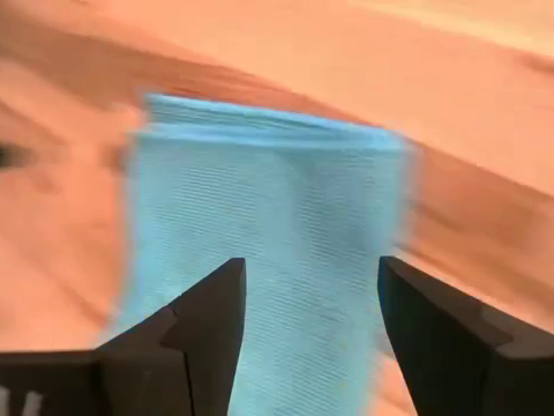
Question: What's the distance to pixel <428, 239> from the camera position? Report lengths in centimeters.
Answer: about 15.2 cm

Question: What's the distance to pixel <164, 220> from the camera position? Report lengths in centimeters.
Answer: about 22.2 cm

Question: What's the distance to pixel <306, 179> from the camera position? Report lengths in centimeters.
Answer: about 17.8 cm

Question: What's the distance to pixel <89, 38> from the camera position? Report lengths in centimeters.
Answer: about 25.1 cm

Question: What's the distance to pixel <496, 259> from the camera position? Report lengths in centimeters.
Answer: about 14.1 cm

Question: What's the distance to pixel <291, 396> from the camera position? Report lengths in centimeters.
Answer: about 18.3 cm

